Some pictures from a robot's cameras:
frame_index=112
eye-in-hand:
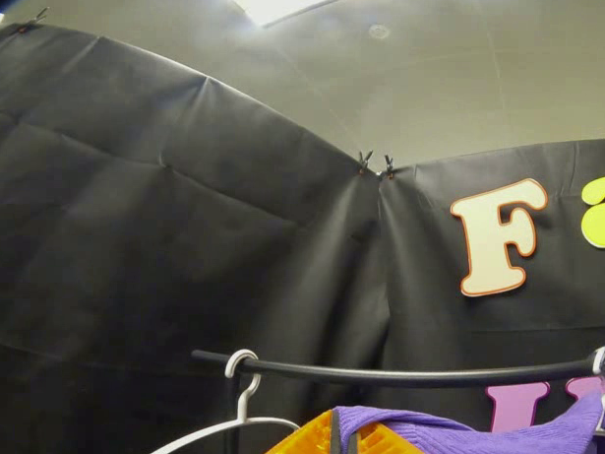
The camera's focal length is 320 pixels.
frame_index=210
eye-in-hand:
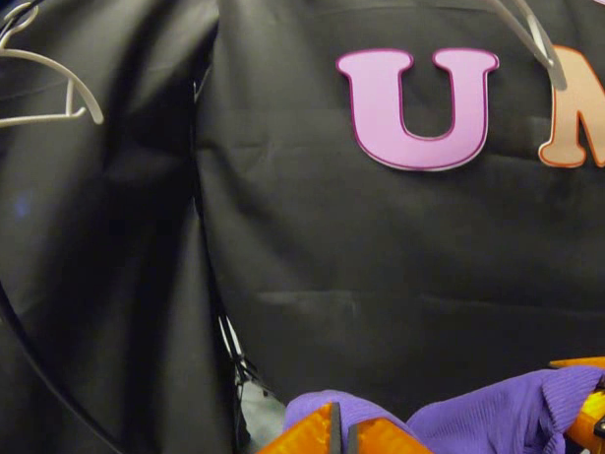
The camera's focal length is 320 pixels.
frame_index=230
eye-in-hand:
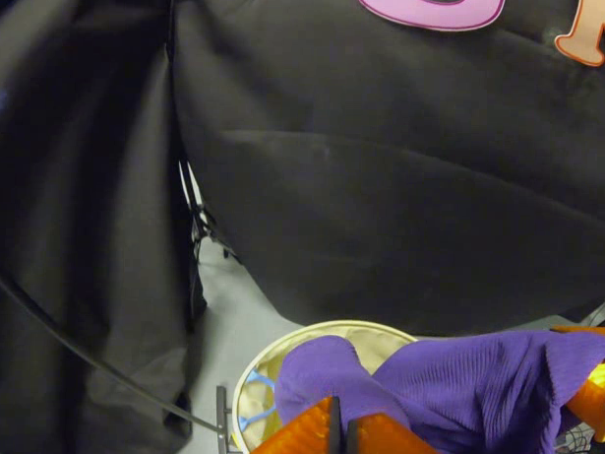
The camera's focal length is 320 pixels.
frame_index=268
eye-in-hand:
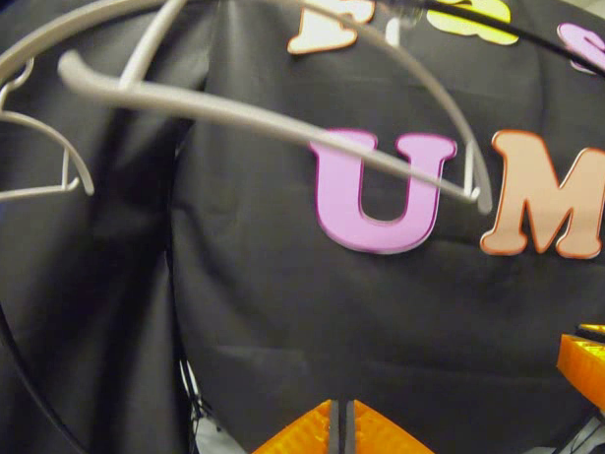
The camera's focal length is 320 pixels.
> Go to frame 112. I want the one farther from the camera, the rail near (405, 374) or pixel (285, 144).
pixel (285, 144)
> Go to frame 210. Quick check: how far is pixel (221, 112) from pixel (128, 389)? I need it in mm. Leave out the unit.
681
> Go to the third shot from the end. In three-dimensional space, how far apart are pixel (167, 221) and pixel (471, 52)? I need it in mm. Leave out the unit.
691
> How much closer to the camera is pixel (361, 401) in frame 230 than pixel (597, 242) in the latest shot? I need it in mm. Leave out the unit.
333
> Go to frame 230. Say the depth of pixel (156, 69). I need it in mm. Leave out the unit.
522
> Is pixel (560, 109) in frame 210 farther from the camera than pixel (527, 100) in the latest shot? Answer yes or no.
no
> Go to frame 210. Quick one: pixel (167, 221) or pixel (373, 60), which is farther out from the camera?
pixel (167, 221)
